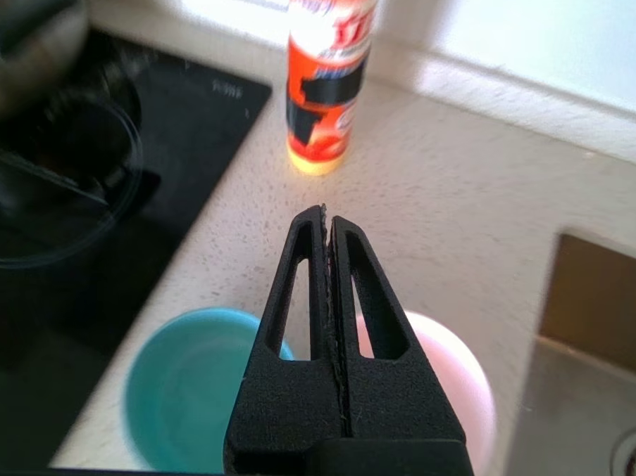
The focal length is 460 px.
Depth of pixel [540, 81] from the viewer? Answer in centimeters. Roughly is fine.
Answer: About 43cm.
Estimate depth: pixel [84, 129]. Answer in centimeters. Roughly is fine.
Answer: About 40cm.
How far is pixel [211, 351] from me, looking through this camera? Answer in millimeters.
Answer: About 312mm.
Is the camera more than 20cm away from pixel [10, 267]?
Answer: Yes.
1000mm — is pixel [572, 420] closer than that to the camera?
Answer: Yes.
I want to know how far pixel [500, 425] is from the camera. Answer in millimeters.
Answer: About 326mm.
